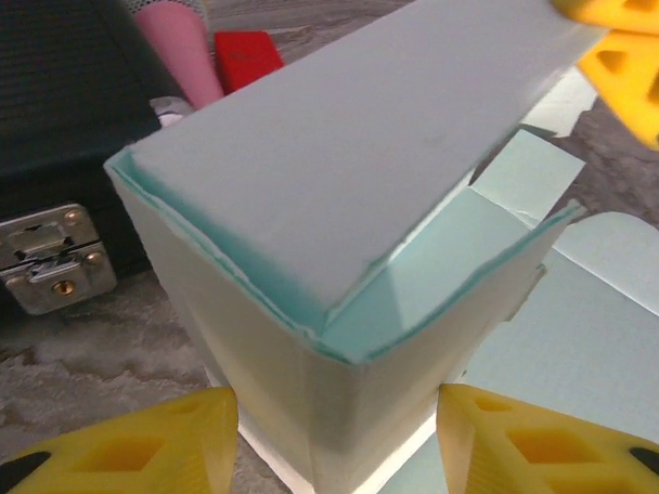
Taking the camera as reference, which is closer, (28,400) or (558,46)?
(558,46)

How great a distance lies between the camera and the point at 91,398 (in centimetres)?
13.1

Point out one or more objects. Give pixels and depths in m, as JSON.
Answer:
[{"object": "metal latch", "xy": [48, 265], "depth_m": 0.119}, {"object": "paper box", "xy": [336, 174], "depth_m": 0.057}]

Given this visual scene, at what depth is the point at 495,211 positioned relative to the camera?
0.670ft

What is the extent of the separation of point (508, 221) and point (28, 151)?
18.6cm

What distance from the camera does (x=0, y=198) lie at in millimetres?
103

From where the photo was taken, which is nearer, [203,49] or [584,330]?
[584,330]

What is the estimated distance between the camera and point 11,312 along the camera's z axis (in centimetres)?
12.8

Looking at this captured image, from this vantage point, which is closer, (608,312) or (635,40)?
(635,40)

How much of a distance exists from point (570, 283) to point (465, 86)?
0.508ft

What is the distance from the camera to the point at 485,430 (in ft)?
0.223

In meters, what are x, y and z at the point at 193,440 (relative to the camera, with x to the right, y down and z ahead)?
(-0.022, 0.031, 0.068)

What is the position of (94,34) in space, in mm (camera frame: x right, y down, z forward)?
(-77, -70, 138)

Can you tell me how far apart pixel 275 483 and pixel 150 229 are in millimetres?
94

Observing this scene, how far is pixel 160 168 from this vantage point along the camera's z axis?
0.061 metres

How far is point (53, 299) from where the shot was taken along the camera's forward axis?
128mm

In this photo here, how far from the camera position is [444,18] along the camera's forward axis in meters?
0.086
